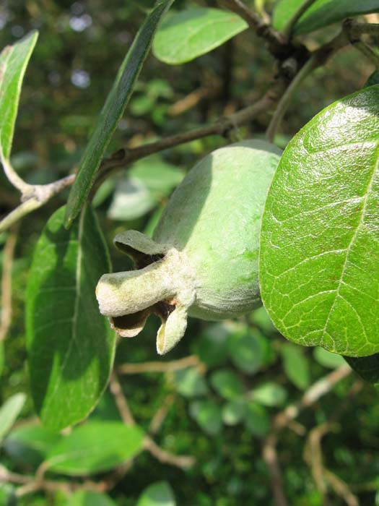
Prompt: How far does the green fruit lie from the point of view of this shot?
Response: About 0.167 m.

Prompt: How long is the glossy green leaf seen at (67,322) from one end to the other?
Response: About 0.056 m.

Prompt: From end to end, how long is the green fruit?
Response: About 0.048 m.

